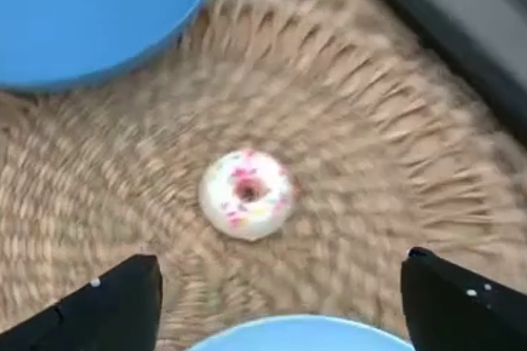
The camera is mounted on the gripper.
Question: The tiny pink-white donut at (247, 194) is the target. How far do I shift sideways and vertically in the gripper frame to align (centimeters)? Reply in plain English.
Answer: To line the gripper up with the tiny pink-white donut at (247, 194) in its own frame, it should move 0.5 cm to the left and 3.2 cm down.

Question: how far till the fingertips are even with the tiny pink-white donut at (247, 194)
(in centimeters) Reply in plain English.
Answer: Along the gripper's pointing direction, the tiny pink-white donut at (247, 194) lies ahead of the fingertips by 12.7 cm.

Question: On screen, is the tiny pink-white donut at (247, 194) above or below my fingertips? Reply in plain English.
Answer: In the photo, the tiny pink-white donut at (247, 194) is above the fingertips.

